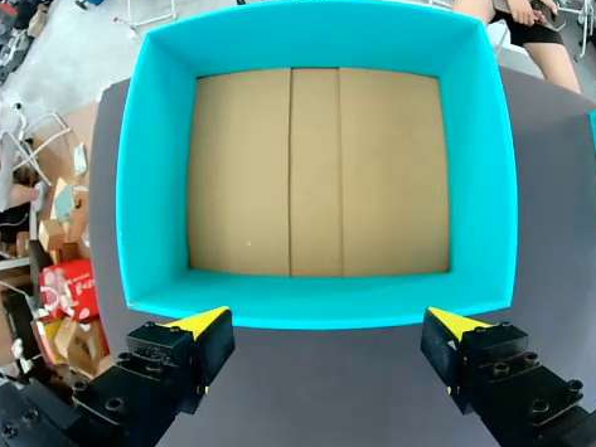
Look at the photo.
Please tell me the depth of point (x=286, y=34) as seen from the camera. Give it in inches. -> 9.7in.
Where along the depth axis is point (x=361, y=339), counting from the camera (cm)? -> 33.7cm.
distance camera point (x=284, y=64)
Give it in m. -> 0.316m.
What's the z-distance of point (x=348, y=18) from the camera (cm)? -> 20.9cm.
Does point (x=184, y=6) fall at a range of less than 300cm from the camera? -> Yes.
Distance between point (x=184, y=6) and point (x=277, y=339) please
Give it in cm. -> 182.1cm.
